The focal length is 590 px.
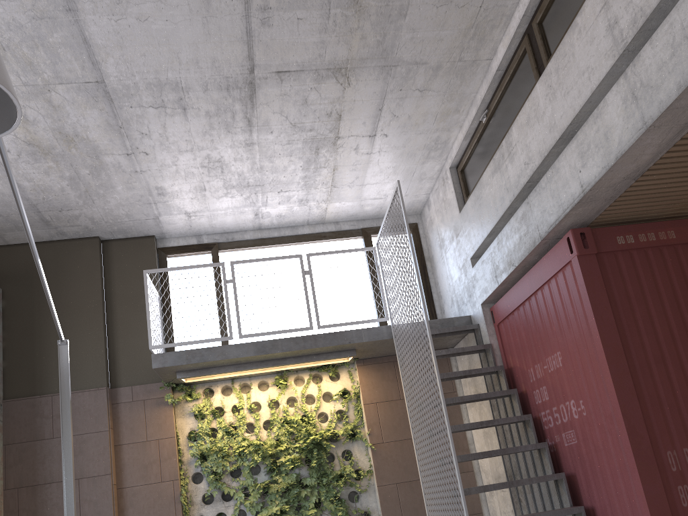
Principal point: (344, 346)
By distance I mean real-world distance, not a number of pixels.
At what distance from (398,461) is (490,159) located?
11.8ft

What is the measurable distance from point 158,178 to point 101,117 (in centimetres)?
112

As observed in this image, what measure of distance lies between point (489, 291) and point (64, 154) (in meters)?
4.56

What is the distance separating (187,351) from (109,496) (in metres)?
1.89

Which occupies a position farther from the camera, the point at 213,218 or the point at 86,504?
the point at 213,218

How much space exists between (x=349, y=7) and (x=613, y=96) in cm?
218

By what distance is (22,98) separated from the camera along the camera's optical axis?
5061mm

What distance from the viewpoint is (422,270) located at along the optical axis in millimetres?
8118

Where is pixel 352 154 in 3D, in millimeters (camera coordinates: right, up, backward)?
(95, 2177, -6661)

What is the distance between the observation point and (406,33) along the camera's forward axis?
5.05m

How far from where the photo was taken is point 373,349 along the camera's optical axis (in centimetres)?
711

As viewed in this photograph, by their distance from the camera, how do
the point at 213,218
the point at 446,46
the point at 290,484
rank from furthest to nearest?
the point at 213,218 → the point at 290,484 → the point at 446,46

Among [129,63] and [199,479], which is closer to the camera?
[129,63]

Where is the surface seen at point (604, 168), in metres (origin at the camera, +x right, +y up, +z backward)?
(1.79, 1.23, -4.06)

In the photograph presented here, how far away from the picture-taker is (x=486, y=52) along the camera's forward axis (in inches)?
213

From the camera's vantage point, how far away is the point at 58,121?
17.7 ft

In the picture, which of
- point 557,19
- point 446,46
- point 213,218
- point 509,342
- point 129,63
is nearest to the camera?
point 557,19

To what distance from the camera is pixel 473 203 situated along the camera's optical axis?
6.43m

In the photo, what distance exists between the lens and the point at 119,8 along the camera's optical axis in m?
4.36

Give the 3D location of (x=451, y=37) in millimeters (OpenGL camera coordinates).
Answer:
(943, 2716, -5182)

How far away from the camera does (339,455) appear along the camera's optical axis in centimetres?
731

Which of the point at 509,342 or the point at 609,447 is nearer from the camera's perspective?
the point at 609,447

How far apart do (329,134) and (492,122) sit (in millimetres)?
1679
